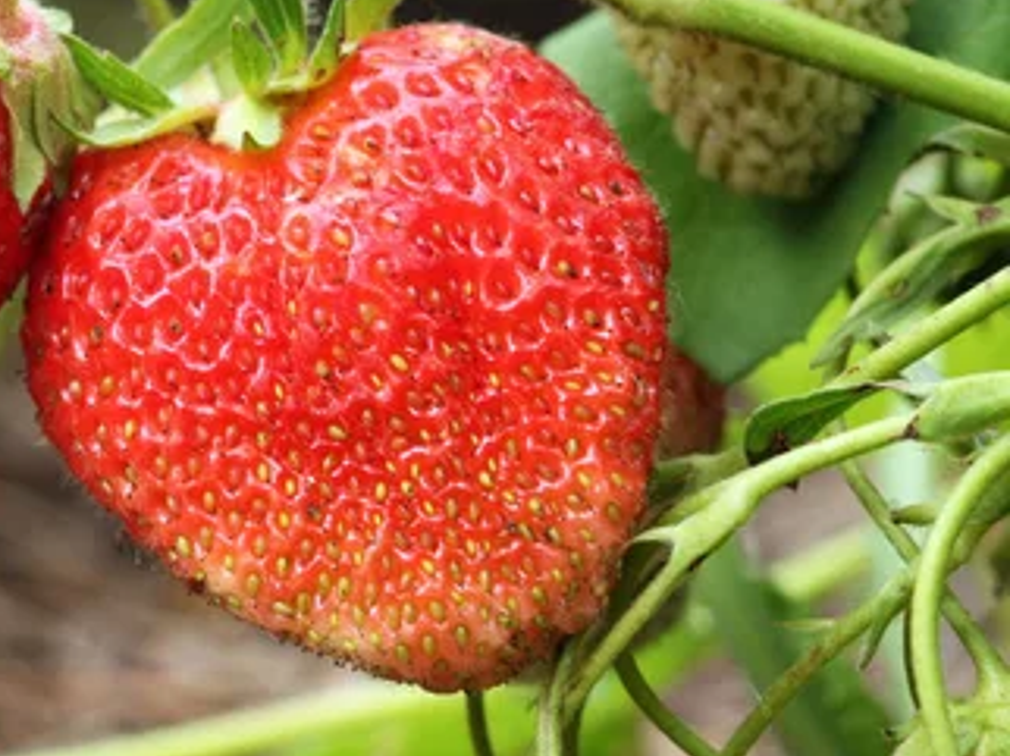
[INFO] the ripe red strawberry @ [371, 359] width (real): 4.2cm
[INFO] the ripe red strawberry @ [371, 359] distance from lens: 25.1cm
